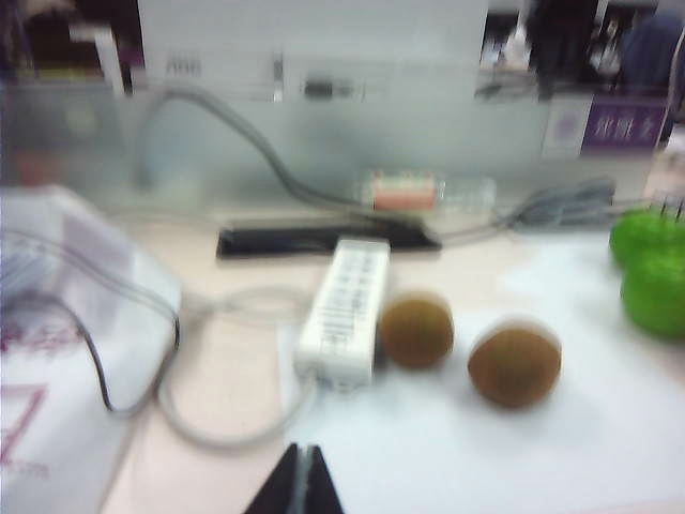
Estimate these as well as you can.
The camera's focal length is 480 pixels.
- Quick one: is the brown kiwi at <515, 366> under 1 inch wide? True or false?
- False
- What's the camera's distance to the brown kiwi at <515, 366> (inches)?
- 12.6 inches
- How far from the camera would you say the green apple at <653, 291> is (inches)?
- 15.9 inches
